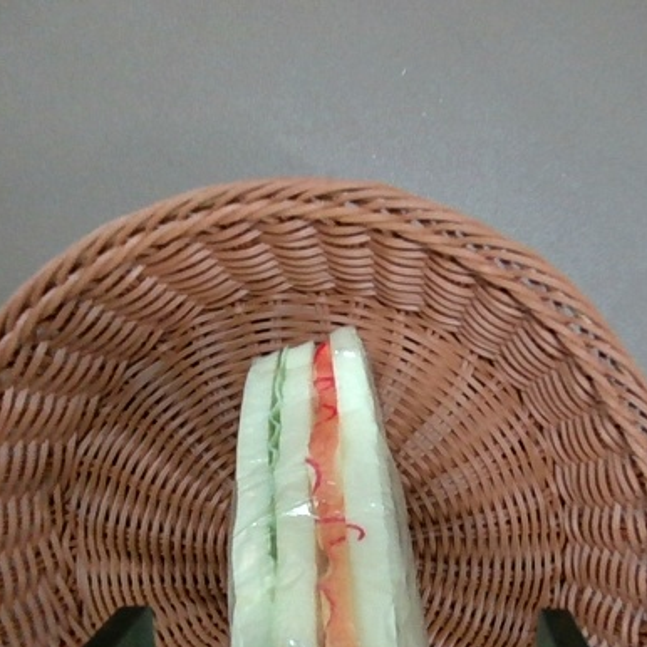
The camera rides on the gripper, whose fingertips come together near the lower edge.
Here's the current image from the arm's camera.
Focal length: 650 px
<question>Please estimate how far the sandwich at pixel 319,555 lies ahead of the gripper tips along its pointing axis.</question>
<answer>32 millimetres.</answer>
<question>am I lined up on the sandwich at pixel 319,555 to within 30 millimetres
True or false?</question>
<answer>True.</answer>
